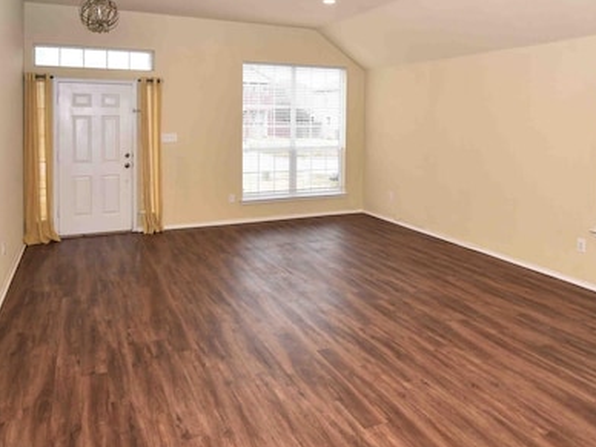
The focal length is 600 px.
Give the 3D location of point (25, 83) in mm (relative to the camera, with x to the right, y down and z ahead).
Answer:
(-3152, -1615, 7035)

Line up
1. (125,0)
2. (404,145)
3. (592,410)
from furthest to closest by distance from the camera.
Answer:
(404,145) → (125,0) → (592,410)

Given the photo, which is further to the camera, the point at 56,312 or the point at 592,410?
the point at 56,312

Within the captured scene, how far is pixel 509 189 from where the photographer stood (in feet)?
20.7

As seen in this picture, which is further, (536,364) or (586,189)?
(586,189)

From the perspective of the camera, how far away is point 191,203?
26.7ft

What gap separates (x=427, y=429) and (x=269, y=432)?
0.77 m

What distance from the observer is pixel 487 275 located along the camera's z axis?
227 inches

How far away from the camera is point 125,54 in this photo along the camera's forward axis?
25.1 ft

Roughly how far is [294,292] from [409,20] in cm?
351

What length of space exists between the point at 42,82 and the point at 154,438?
18.4ft

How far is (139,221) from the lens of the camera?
786cm

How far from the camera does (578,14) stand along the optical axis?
4.96 meters

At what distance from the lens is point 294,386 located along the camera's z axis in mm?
3344

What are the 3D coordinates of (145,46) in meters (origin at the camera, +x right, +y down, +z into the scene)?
(-1.93, -2.23, 7.66)

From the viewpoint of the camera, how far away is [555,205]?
18.7 ft

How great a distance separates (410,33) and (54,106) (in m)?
4.33

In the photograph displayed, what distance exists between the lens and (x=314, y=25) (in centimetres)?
823

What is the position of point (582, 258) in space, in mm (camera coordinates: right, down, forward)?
(2620, 325, 5383)

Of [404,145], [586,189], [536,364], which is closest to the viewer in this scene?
[536,364]

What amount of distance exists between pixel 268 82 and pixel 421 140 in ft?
7.74

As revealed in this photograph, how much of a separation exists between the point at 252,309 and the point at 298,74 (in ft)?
16.2

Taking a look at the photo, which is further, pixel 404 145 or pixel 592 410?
pixel 404 145
